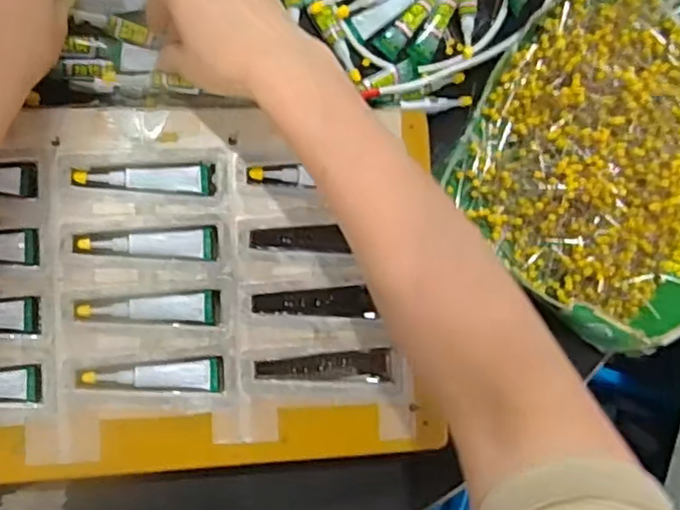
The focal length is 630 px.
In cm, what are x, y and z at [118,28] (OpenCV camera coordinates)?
(-15.0, -15.3, 39.9)

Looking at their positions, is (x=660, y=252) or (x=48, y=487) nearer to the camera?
(x=48, y=487)

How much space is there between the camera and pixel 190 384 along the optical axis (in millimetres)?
381

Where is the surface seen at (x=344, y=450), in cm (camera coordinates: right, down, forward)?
(-0.1, 12.6, 41.1)

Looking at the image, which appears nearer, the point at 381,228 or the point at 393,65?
the point at 381,228

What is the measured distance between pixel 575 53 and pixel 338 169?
0.27 m

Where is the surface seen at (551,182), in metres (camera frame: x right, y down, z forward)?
(0.144, -0.052, 0.492)

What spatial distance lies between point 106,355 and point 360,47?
0.915 feet

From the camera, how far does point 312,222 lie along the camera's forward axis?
0.41 metres

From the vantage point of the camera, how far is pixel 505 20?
50.6cm

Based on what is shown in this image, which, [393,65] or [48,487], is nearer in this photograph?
[48,487]

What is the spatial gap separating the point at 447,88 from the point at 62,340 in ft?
1.07

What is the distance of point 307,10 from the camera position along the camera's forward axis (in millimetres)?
450

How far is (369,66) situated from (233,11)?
15.5cm

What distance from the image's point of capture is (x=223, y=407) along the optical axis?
387mm

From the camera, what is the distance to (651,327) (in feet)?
1.67

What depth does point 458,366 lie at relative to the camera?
322mm

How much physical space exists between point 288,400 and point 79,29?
0.28 m

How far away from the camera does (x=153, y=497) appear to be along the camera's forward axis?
0.41 metres

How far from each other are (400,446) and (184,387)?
14.7 centimetres

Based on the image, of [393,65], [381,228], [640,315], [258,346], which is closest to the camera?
[381,228]

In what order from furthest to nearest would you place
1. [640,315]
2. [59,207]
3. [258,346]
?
1. [640,315]
2. [258,346]
3. [59,207]

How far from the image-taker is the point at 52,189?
355mm
